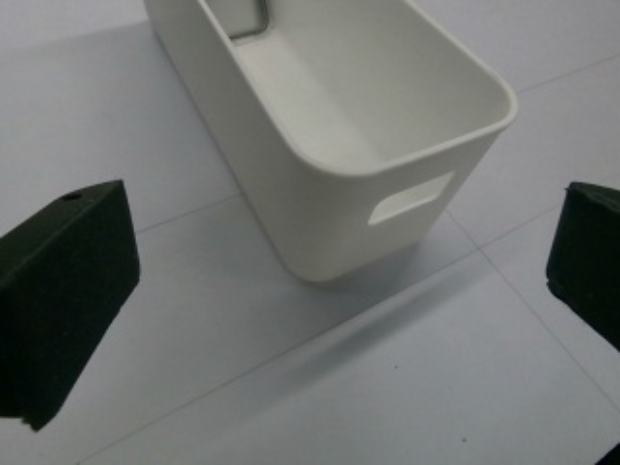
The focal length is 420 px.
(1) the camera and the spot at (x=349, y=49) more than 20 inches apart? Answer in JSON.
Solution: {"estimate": false}
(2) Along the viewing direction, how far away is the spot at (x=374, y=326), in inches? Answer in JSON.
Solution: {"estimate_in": 8.1}
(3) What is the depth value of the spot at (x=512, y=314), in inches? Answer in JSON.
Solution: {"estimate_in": 8.5}
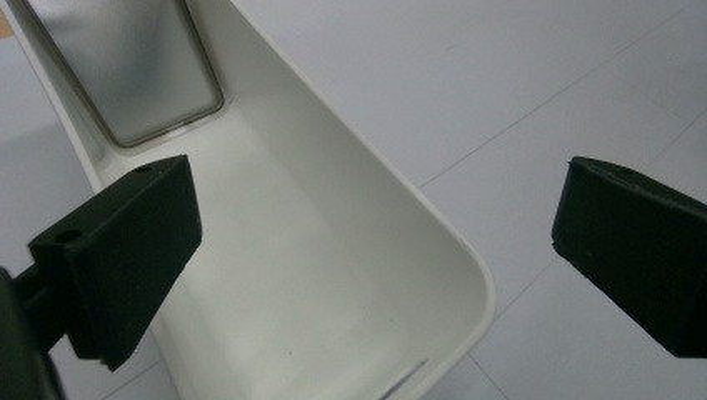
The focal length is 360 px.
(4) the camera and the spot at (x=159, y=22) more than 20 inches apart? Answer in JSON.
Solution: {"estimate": false}
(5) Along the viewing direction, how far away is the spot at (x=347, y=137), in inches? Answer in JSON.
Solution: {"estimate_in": 6.1}
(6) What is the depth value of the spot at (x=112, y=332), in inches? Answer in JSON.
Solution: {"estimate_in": 2.4}
